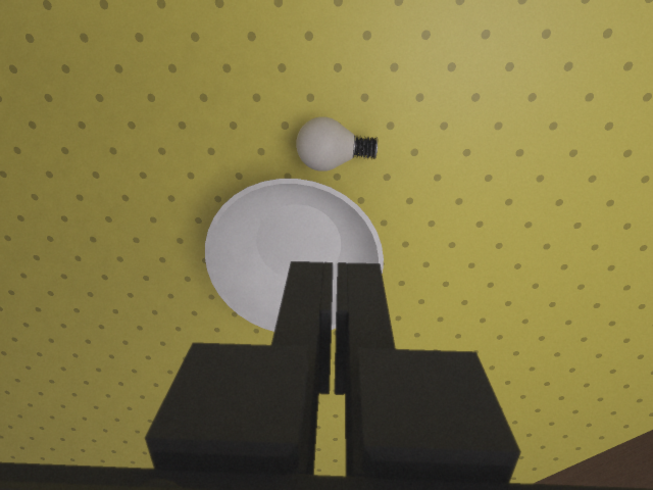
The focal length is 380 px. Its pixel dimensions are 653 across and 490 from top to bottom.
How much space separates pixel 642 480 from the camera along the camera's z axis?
1397mm

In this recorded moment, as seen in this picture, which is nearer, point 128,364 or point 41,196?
point 41,196

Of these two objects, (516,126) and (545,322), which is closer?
(516,126)

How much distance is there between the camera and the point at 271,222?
0.868ft

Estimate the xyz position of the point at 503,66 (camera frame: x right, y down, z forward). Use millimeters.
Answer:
(101, -101, 218)

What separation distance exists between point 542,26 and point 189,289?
0.937 feet

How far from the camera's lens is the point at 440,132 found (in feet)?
0.775

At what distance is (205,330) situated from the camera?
1.038 ft

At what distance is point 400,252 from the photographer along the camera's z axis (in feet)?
0.903

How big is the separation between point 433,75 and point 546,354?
0.780ft

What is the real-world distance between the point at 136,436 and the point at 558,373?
1.300ft

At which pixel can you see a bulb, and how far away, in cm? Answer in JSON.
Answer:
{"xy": [332, 144], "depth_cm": 21.3}

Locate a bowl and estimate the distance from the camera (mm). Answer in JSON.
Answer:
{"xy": [281, 237], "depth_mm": 270}

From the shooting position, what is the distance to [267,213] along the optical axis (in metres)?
0.262

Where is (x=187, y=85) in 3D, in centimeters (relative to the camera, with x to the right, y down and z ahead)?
(-8.4, -9.6, 23.1)

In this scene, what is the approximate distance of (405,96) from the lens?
0.748 feet

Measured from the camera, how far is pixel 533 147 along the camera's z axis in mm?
238

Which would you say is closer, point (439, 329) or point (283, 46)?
point (283, 46)

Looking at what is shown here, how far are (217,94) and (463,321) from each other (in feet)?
0.783
